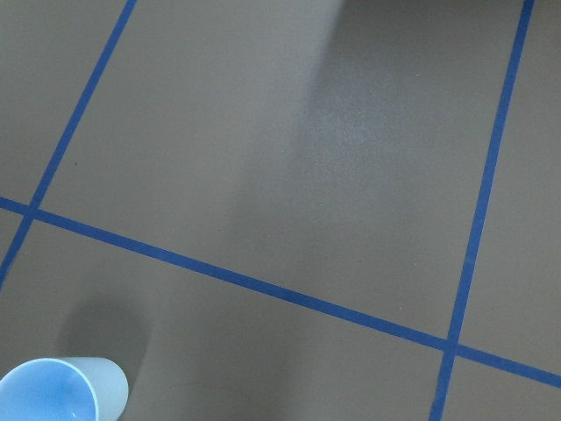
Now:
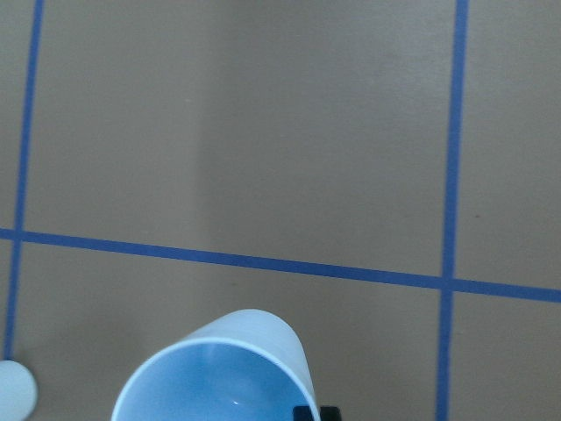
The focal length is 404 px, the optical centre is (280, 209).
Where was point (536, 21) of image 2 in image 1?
[196, 44]
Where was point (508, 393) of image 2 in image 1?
[99, 318]
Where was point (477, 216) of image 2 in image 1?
[114, 175]
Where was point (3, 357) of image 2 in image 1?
out of view
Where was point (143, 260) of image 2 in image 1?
out of view
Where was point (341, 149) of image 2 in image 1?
[29, 108]
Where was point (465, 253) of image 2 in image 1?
[97, 203]
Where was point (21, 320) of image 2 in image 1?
out of view
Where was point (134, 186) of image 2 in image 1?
out of view
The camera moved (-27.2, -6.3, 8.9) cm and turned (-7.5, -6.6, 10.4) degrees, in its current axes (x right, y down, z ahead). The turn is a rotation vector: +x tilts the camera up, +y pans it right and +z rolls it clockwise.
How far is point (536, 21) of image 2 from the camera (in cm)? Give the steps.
Same point in image 1: (196, 44)
Lens distortion: small
Corrected for the turn = (196, 44) rotated by (7.5, 6.6, -10.4) degrees = (206, -2)
Disparity in x = 206 - 536 = -330 px
Pixels from centre = 206 - 280 = -74 px
Depth = (focal length * move right - pixels from centre * move ahead) / disparity = (404 * (-27.2) - (-74) * 8.9) / (-330) = (-10988.8 - (-658.6)) / (-330) = -10330.2 / (-330) = 31.3 cm
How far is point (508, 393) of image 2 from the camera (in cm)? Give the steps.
Same point in image 1: (99, 318)
Lens distortion: small
Corrected for the turn = (99, 318) rotated by (7.5, 6.6, -10.4) degrees = (173, 284)
Disparity in x = 173 - 508 = -335 px
Pixels from centre = 173 - 280 = -107 px
Depth = (focal length * move right - pixels from centre * move ahead) / disparity = (404 * (-27.2) - (-107) * 8.9) / (-335) = (-10988.8 - (-952.3)) / (-335) = -10036.5 / (-335) = 30.0 cm
